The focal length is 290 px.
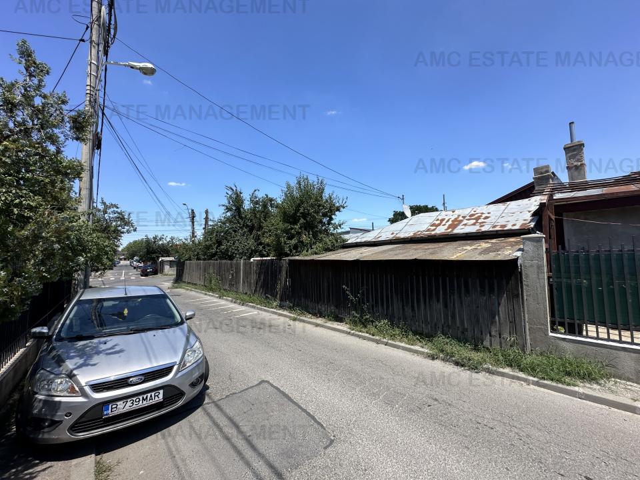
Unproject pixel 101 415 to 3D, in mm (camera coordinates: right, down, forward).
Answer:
(-2133, 1705, 2830)

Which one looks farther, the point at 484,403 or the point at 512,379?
the point at 512,379

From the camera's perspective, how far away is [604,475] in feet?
8.43

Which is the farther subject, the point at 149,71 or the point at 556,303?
the point at 149,71

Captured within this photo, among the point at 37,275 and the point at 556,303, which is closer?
the point at 37,275

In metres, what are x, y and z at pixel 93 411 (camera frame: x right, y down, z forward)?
(-2.19, 1.65, 2.80)

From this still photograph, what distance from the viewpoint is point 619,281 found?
14.5ft

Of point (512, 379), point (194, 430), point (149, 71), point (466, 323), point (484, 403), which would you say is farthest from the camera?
point (149, 71)

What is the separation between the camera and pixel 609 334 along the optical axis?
4.46m

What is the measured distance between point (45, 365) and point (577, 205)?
444 inches

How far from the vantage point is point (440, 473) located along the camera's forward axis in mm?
2592

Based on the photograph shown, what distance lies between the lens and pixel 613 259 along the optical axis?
4.47 m

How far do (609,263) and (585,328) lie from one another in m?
1.09

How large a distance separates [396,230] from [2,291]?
10.3 m

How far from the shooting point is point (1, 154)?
8.87 feet

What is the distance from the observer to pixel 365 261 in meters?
7.26

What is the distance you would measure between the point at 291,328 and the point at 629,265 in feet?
23.3

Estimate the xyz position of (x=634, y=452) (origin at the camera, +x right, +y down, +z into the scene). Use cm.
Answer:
(311, 210, 287)

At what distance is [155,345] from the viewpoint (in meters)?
3.59

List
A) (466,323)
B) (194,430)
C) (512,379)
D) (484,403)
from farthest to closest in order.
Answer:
(466,323) → (512,379) → (484,403) → (194,430)

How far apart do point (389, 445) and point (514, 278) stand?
3.89 meters

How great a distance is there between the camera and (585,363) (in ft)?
14.3

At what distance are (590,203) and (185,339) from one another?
32.9 feet
